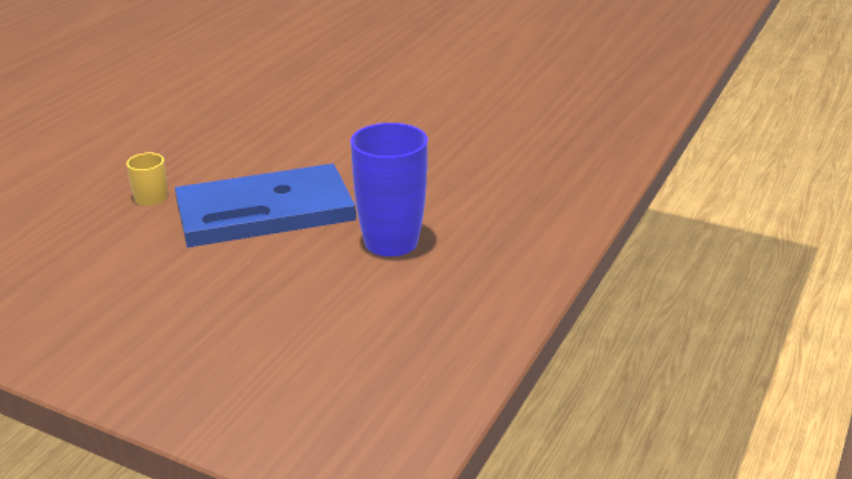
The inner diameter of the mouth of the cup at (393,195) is 6 centimeters.
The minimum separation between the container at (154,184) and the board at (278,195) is 1 centimeter.
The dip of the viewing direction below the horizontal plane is 32 degrees.
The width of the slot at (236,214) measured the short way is 2 centimeters.
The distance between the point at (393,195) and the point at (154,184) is 24 centimeters.
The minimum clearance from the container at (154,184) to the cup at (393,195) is 19 centimeters.
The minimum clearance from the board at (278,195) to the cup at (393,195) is 2 centimeters.
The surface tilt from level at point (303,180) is 0 degrees.
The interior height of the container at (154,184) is 3 centimeters.
